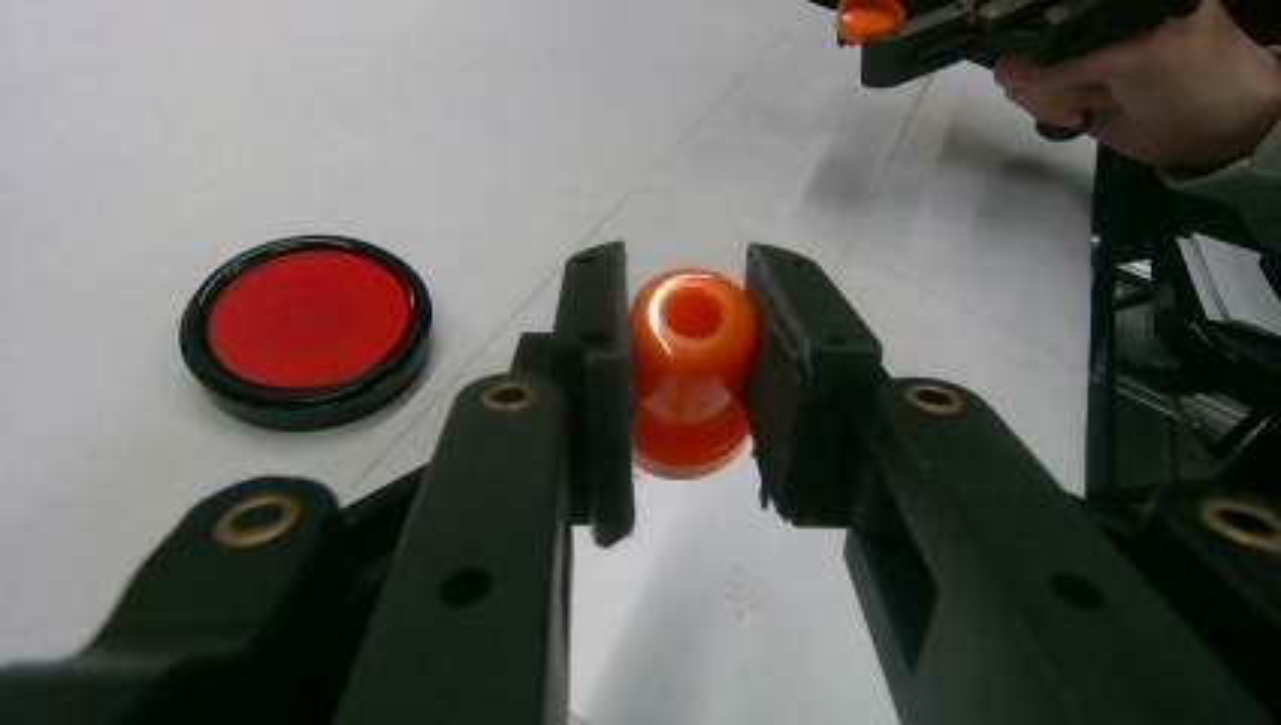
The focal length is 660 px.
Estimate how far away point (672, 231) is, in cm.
26.9
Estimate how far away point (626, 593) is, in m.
0.173
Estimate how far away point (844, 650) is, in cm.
17.4
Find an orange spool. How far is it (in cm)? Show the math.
Pixel: (690, 309)
Edge pixels: (693, 270), (693, 475)
Size in the image = 475 − 270 = 205 px
Actual size ≈ 3.3 cm
Distance = focal length × actual size / size in the image = 660 × 3.3 / 205 = 10.6 cm
